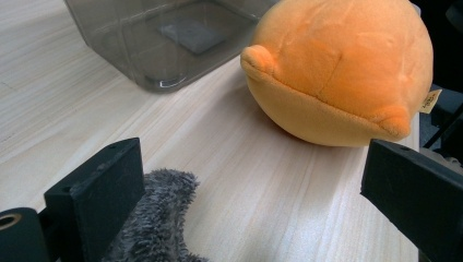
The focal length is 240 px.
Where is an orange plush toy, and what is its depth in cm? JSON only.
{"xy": [336, 58], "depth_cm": 13.2}
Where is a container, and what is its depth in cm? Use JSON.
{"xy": [166, 40], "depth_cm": 17.2}
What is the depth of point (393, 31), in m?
0.14
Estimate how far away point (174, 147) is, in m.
0.18
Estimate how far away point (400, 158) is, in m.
0.07
